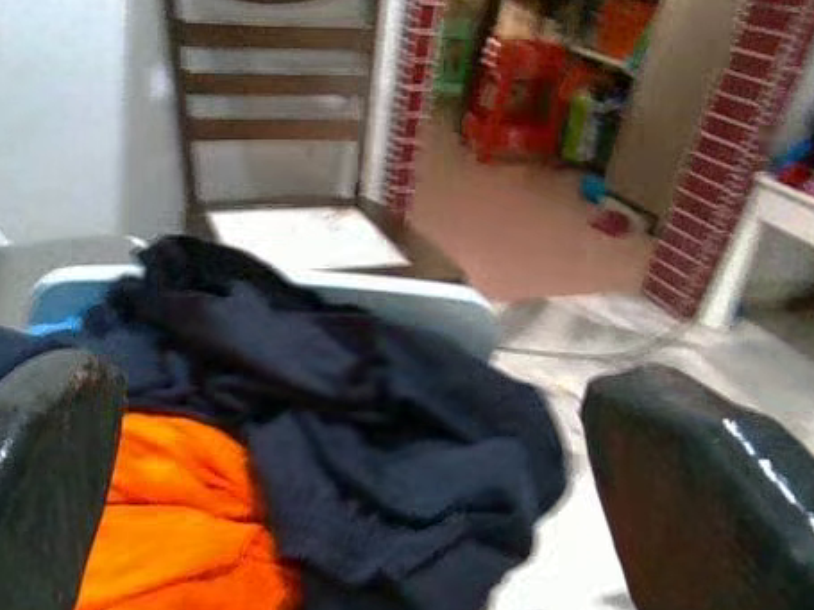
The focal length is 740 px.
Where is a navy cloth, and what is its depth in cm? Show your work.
Location: (410, 462)
Opposite edges: (85, 327), (517, 562)
Apparent span = √((517 - 85)² + (562 - 327)²) = 492 px
True span ≈ 29.0 cm
Depth = focal length · true span / apparent span = 740 · 29.0 / 492 = 43.6 cm
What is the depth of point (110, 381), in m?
0.100
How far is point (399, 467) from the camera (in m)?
0.440
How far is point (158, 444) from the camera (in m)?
0.398
